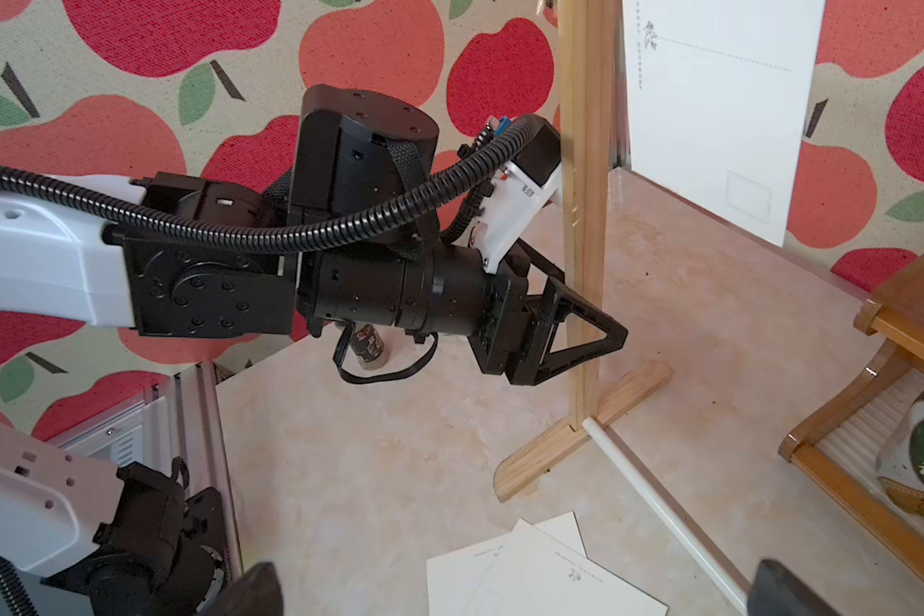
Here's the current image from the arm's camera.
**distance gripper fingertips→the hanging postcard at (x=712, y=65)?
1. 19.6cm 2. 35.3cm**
1

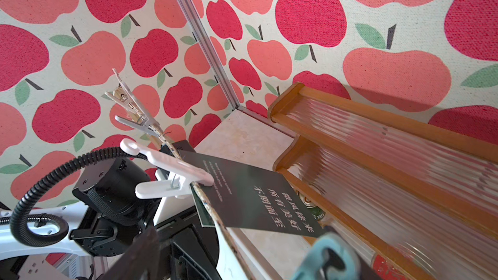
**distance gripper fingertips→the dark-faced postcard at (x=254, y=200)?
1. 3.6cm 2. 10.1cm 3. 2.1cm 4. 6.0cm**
2

